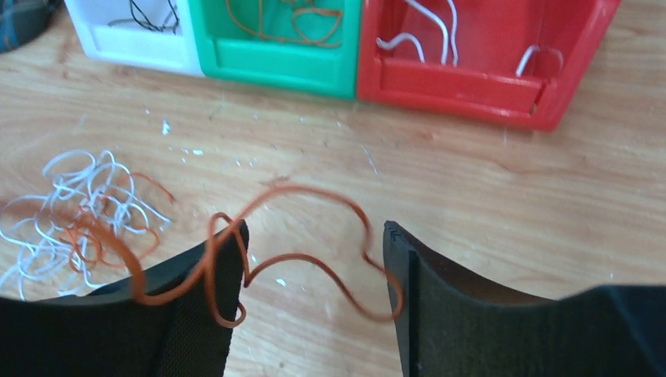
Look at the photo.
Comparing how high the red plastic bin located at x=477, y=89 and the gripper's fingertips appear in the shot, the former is higher.
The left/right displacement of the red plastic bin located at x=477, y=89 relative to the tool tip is 4 in right.
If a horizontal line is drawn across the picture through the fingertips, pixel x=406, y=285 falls below it.
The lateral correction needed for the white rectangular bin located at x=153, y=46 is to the left.
